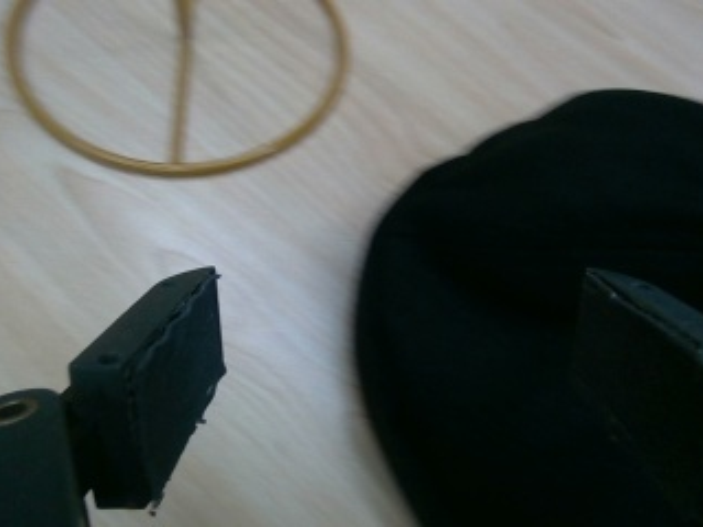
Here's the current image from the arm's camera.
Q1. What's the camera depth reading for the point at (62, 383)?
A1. 167 mm

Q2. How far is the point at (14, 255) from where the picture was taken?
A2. 182 mm

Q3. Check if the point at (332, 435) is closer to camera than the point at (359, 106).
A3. Yes

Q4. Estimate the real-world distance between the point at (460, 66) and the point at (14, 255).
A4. 226 mm

